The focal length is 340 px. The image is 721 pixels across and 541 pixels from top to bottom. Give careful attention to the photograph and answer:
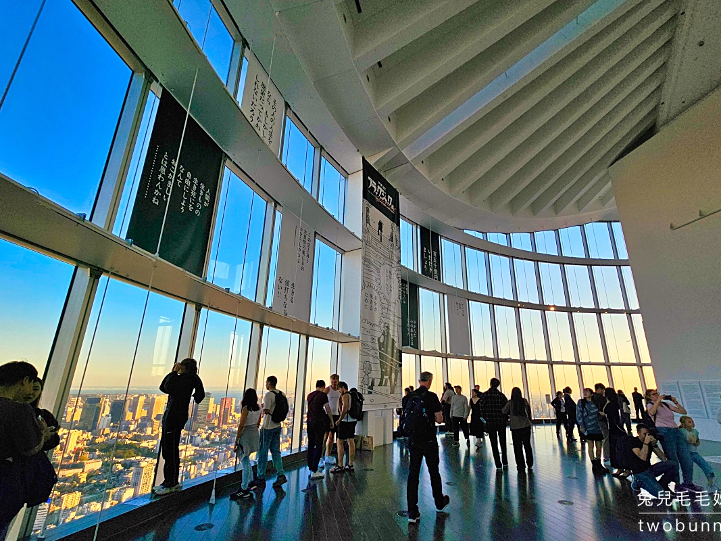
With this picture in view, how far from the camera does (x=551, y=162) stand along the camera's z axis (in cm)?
940

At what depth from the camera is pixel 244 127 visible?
4.55m

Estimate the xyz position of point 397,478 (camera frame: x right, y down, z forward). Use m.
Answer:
(0.50, 2.73, 4.50)

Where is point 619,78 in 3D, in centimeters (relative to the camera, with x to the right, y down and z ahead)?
(564, -416, 723)

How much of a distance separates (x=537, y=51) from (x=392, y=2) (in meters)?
3.27

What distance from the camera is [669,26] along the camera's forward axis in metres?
6.62

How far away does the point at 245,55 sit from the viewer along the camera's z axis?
524cm

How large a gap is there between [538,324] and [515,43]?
10.4 meters

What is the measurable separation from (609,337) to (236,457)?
14615 mm

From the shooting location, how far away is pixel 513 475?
14.9 feet

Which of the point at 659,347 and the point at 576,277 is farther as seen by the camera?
the point at 576,277

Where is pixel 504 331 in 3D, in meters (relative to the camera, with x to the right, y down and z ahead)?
(5.46, 2.31, 12.74)

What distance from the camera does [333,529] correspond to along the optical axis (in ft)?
9.16

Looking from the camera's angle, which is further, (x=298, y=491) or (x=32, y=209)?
(x=298, y=491)

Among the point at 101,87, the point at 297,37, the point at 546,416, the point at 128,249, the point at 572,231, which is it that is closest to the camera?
the point at 128,249

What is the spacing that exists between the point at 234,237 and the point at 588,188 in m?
11.8

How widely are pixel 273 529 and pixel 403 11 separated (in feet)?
22.6

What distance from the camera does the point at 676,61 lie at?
684 cm

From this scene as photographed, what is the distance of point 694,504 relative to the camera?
10.7 feet

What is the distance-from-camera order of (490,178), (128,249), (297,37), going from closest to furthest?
1. (128,249)
2. (297,37)
3. (490,178)

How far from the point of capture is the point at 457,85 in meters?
6.92

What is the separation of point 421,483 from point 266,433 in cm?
198

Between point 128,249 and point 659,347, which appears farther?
point 659,347
